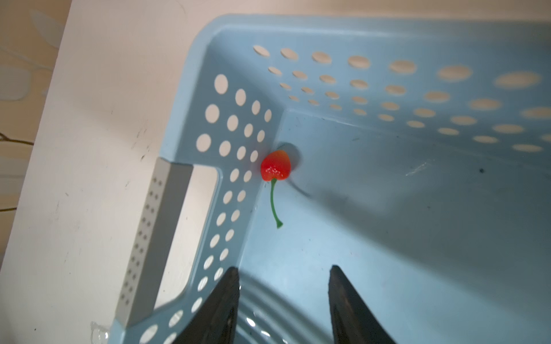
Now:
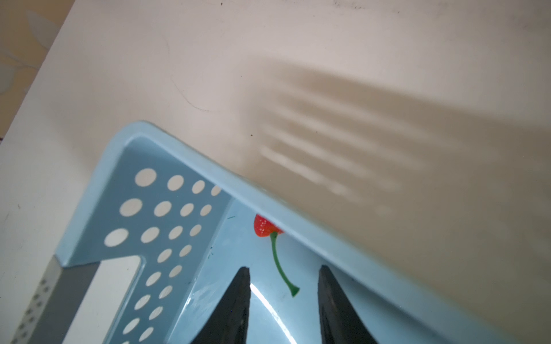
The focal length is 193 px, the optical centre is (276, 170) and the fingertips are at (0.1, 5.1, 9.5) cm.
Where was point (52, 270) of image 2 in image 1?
[161, 168]
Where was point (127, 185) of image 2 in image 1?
[209, 88]
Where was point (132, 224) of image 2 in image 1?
[213, 132]
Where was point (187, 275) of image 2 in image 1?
[249, 202]
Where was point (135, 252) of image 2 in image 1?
[215, 164]
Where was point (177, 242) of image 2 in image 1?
[242, 164]
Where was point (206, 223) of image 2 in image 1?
[260, 151]
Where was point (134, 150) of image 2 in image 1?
[213, 50]
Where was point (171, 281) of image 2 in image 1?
[238, 206]
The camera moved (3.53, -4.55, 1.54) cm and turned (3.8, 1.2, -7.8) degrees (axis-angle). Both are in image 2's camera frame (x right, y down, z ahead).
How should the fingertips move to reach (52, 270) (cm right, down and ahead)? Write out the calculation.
Match in image 1: (161, 168)
Lens distortion: small
Corrected for the turn = (161, 168) rotated by (-3.8, -1.2, 7.8) degrees = (156, 165)
Parallax in y = 165 - 270 = -105 px
Pixels from centre = 165 - 170 = -5 px
Depth = (focal length × move down - pixels from centre × move ahead) / parallax = (193 × (-4.55) - (-5) × 1.54) / (-105) = (-878.15 - (-7.7)) / (-105) = -870.45 / (-105) = 8.3 cm
Right of the camera ≈ -9.6 cm
Down from the camera ≈ 4.0 cm
From the fingertips = (right, down, depth) - fingertips = (-9.6, 4.0, 8.3) - (0.1, 5.1, 9.5) = (-9.7, -1.1, -1.2) cm
Would closing now pinch that exact spot? no
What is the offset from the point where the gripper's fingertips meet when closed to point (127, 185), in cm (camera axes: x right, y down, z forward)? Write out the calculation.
Match in image 1: (209, 88)
Lens distortion: small
Corrected for the turn = (209, 88) rotated by (-3.8, -1.2, 7.8) degrees = (217, 94)
Parallax in y = 94 - 185 = -91 px
Pixels from centre = 94 - 170 = -76 px
Depth = (focal length × move down - pixels from centre × move ahead) / parallax = (193 × (-4.55) - (-76) × 1.54) / (-91) = (-878.15 - (-117.04)) / (-91) = -761.11 / (-91) = 8.4 cm
Right of the camera = (x - centre x) × depth / focal length = (127 - 276) × 8.4 / 193 = -6.5 cm
Down from the camera = (y - centre y) × depth / focal length = (185 - 170) × 8.4 / 193 = 0.7 cm
From the fingertips = (right, down, depth) - fingertips = (-6.5, 0.7, 8.4) - (0.1, 5.1, 9.5) = (-6.6, -4.4, -1.1) cm
Would closing now pinch that exact spot? no
